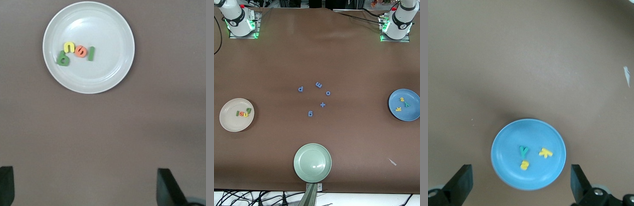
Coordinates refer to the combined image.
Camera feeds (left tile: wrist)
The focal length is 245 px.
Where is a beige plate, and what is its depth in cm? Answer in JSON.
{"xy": [114, 27], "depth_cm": 53.3}
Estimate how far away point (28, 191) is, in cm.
63.5
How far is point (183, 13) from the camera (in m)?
0.527
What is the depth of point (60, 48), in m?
0.548
